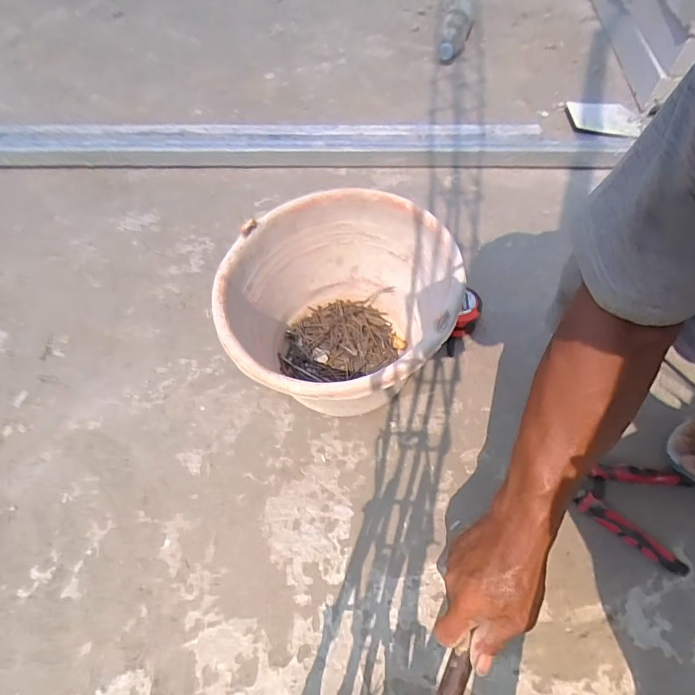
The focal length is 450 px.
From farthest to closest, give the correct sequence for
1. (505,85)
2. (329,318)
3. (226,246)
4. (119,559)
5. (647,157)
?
(505,85), (226,246), (329,318), (119,559), (647,157)

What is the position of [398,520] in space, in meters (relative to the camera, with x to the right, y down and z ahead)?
(0.063, 0.214, 0.555)

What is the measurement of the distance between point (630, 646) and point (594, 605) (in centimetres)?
4.8

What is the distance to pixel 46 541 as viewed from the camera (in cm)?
55.8

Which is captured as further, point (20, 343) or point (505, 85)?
point (505, 85)

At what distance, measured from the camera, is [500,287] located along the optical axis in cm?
72.8

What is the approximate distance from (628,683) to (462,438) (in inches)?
11.85

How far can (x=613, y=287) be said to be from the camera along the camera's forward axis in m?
0.310

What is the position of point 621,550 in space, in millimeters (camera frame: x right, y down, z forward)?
(321, 238, 528)

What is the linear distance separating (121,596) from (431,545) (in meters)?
0.366

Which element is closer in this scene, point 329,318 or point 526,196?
point 329,318

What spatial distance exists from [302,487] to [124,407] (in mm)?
284

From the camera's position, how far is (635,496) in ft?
1.883

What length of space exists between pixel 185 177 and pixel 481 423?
28.64 inches

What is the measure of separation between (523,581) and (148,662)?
1.341 feet

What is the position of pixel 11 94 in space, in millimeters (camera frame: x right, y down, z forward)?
(-828, -623, 1110)

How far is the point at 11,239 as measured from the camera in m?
0.825

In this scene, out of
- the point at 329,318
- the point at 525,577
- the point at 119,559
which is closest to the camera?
the point at 525,577

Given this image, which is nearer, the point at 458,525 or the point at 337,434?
the point at 458,525

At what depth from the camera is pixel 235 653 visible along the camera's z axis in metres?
0.489

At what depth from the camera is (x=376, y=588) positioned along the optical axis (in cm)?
51.6

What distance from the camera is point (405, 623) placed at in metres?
0.500

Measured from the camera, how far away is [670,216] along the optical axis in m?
0.260
